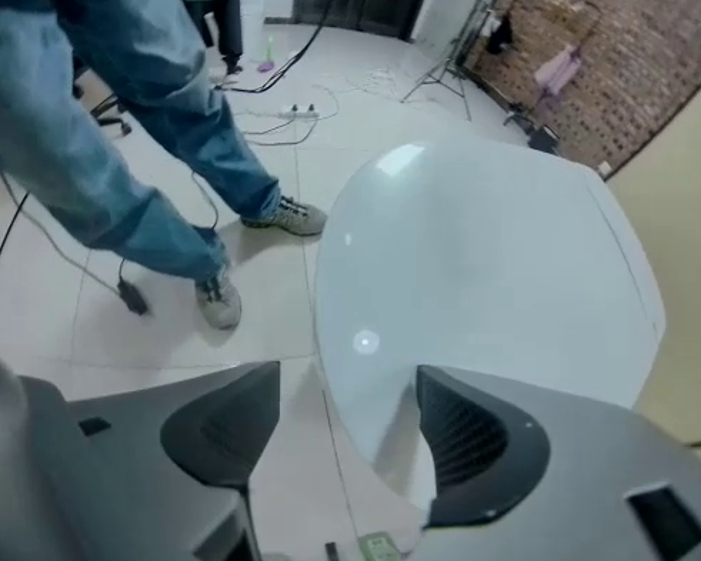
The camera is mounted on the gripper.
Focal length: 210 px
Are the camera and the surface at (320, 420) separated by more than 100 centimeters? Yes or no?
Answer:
no
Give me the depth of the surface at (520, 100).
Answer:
147.5 centimeters or so.
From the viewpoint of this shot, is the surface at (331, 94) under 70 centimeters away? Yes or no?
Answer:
no
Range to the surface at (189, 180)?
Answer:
66.1 centimeters from the camera.
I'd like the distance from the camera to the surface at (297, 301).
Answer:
That's 58.3 centimeters.
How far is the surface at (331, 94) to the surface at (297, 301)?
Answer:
The distance is about 129.7 centimeters.
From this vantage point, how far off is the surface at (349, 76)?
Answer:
About 123.3 centimeters.
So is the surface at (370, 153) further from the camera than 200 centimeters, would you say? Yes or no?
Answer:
no
